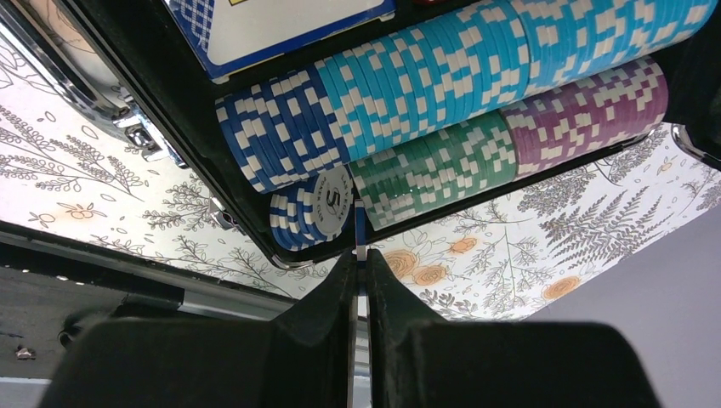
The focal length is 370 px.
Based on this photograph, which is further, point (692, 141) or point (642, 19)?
point (692, 141)

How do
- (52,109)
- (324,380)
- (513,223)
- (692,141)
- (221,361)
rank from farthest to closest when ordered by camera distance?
(513,223) > (692,141) > (52,109) > (324,380) > (221,361)

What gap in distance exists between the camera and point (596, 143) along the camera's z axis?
0.526 feet

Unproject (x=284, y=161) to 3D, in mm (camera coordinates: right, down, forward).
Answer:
(-27, -16, 127)

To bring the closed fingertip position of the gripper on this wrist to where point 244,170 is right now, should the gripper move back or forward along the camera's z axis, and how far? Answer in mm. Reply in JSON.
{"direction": "back", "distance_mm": 23}

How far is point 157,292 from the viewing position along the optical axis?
23.6 centimetres

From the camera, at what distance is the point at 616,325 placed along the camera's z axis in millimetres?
381

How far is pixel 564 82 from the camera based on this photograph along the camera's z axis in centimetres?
13.7

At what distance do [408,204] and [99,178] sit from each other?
5.57 inches

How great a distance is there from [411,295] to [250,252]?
0.524ft

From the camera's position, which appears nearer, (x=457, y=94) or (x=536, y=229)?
(x=457, y=94)

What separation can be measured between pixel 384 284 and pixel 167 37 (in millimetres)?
99

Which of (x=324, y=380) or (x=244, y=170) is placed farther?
(x=244, y=170)

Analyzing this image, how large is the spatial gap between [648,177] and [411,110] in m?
0.252

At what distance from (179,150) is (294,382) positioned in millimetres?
115

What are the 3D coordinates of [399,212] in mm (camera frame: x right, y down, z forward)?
(15, 2, 160)

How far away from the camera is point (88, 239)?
0.191m

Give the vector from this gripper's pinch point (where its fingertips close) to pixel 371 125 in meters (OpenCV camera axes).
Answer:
(0.004, -0.046, -0.024)

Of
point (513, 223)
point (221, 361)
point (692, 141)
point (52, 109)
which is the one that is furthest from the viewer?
point (513, 223)

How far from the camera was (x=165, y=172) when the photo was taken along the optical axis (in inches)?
6.85

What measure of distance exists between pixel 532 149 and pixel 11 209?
23.5cm

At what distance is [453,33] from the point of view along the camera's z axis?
0.121 metres

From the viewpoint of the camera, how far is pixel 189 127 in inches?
4.65

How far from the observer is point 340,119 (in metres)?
0.123

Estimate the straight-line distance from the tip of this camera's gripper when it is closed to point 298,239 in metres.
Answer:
0.035

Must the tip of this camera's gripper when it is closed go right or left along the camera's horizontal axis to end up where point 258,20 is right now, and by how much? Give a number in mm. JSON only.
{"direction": "left", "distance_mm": 31}

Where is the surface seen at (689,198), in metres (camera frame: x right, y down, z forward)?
(0.283, -0.008, 0.316)
